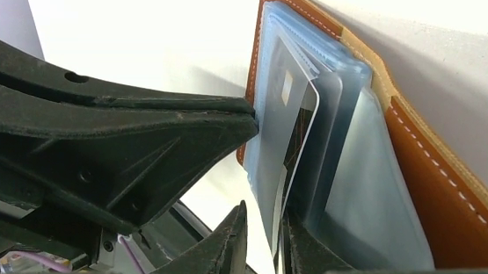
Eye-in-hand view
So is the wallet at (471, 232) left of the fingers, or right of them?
right
